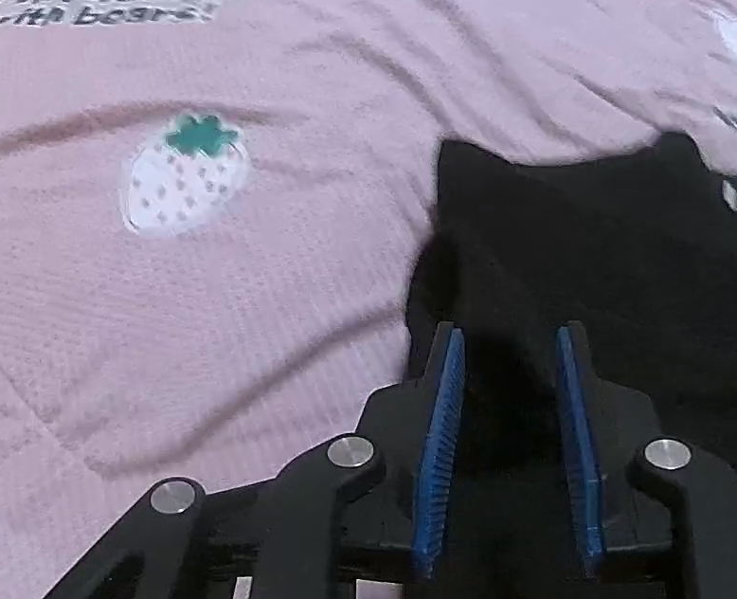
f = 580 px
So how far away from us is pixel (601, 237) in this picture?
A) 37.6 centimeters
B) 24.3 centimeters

B

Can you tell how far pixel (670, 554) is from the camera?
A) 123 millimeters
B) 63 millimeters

B

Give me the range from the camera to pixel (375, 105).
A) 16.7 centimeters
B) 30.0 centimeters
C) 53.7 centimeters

B

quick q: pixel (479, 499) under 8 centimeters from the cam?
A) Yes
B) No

B

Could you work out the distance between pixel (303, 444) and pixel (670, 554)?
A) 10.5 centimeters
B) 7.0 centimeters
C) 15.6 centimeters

C

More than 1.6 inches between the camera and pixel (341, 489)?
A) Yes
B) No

A

